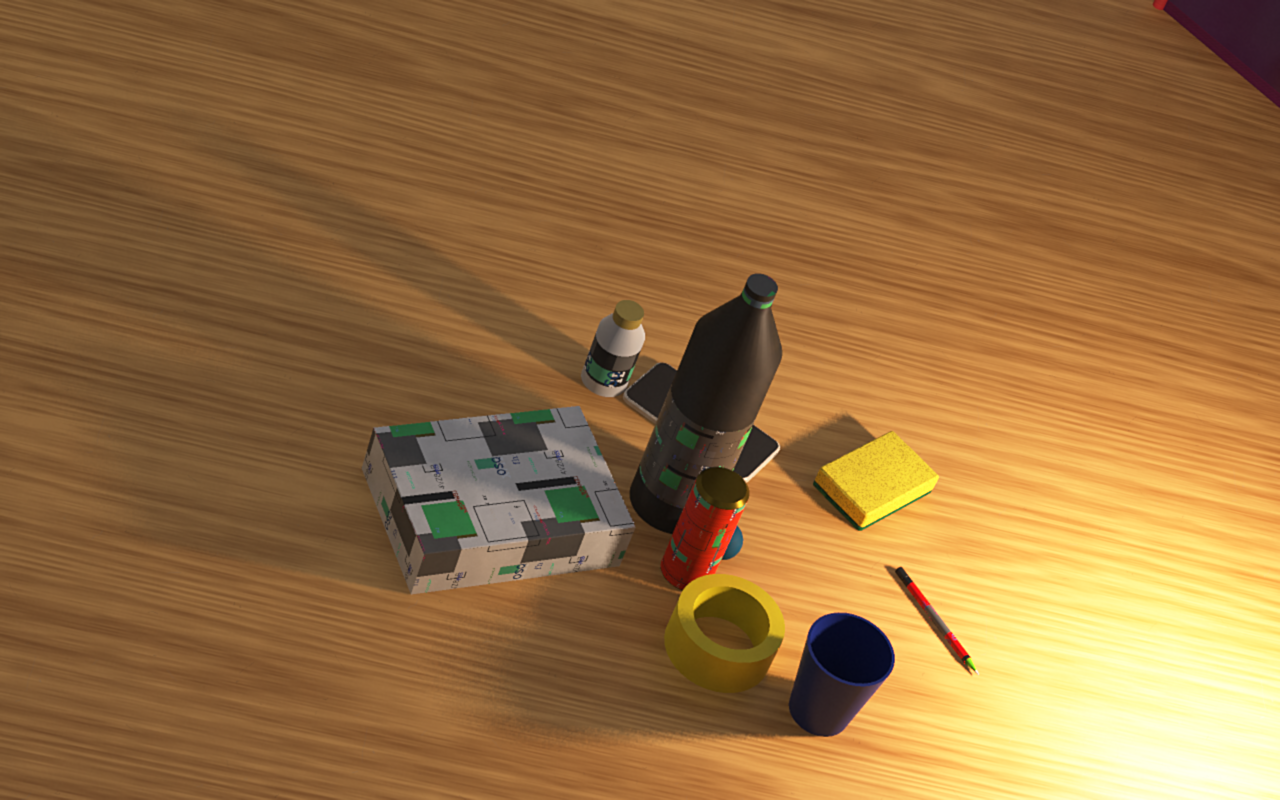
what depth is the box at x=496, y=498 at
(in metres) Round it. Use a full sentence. The distance between the lens and the box at x=496, y=498 is 2.5 m.
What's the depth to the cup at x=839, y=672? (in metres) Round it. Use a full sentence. The cup at x=839, y=672 appears at a camera distance of 2.5 m.
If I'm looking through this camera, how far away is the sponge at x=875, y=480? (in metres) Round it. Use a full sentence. The sponge at x=875, y=480 is at a depth of 2.7 m.
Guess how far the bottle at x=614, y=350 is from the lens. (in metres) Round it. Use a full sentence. Relative to the camera, the bottle at x=614, y=350 sits at a depth of 2.7 m.
